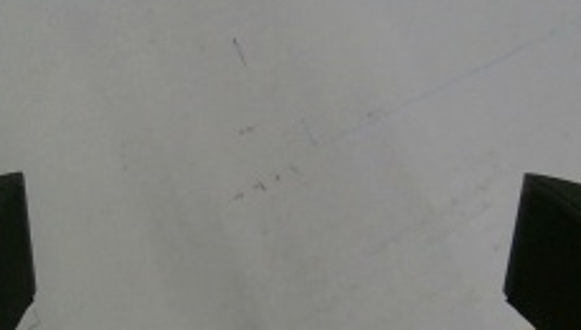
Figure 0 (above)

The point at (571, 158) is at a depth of 29.9 cm.
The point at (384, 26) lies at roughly 28.9 cm from the camera.
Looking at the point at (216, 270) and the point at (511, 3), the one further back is the point at (511, 3).
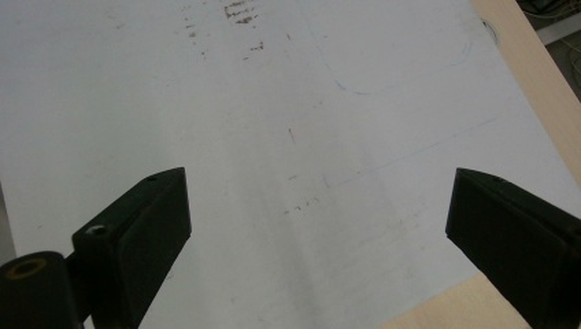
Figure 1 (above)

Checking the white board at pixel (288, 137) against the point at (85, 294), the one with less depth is the point at (85, 294).
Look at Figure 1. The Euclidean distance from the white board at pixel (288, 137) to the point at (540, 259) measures 22.5 cm.
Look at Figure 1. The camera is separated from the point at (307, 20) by 31.2 cm.
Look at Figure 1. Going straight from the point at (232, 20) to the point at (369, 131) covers 17.7 cm.
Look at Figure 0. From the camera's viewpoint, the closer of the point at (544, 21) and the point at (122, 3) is the point at (122, 3).
